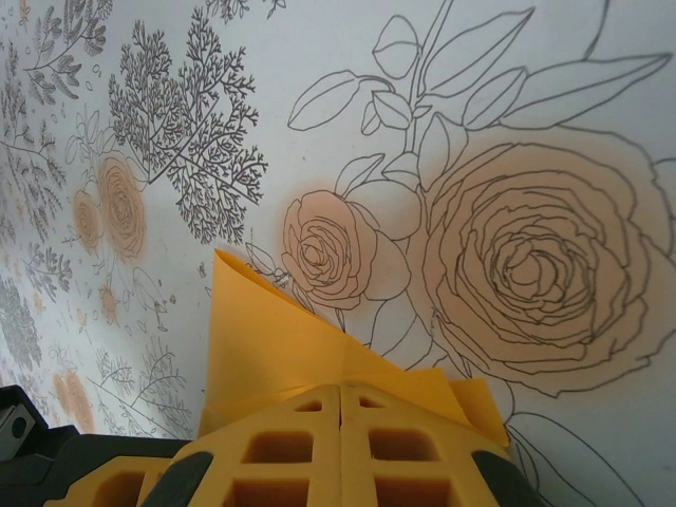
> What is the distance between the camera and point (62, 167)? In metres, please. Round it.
about 0.19 metres
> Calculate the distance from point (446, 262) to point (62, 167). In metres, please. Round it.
about 0.20 metres
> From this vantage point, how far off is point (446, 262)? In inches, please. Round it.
about 3 inches
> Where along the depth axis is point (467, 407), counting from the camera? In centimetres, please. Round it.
about 7 centimetres
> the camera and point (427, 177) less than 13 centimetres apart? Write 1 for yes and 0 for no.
1
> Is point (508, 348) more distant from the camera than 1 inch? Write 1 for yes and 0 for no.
1
